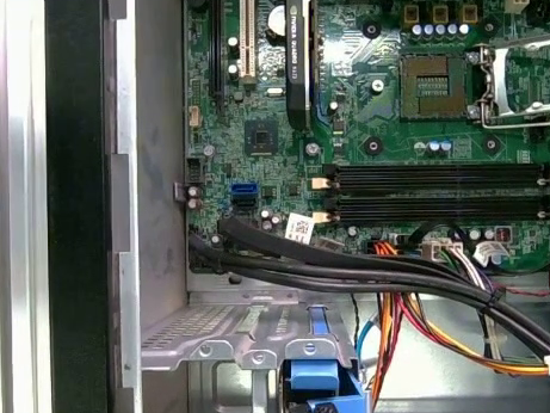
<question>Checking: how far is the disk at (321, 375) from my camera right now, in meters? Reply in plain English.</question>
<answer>The disk at (321, 375) lies at roughly 0.154 m from the camera.</answer>
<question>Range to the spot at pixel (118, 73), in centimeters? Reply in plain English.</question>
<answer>The z-distance from the camera to the spot at pixel (118, 73) is 15.9 cm.</answer>
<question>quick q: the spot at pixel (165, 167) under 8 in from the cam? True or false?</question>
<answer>false</answer>
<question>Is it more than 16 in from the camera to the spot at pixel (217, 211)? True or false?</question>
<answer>false</answer>
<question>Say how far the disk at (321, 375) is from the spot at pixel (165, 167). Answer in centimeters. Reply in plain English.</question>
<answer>The 3D distance between the disk at (321, 375) and the spot at pixel (165, 167) comes to 16.3 cm.</answer>
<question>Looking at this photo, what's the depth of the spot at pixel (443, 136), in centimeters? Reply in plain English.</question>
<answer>The spot at pixel (443, 136) appears at a camera distance of 29.9 cm.</answer>
